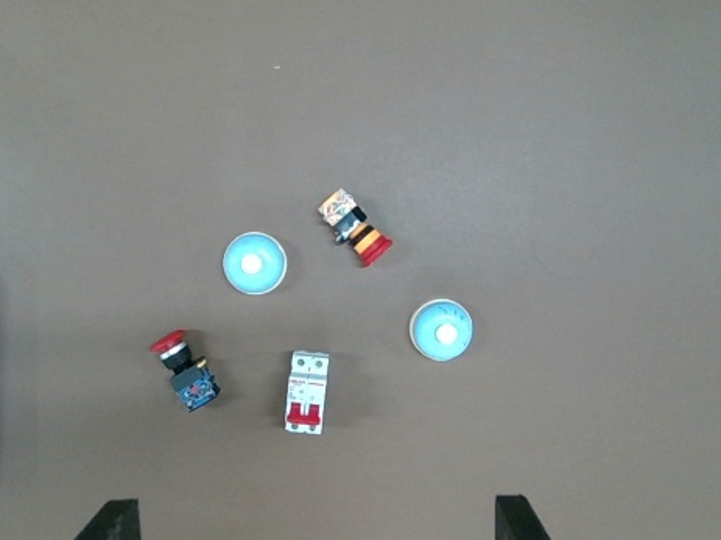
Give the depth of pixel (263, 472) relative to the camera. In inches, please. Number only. 24.9
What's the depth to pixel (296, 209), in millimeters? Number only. 621
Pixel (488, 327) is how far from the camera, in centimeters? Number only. 63.4
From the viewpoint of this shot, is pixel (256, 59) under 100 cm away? Yes.
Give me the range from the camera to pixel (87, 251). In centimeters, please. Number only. 61.6
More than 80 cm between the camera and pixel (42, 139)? No.
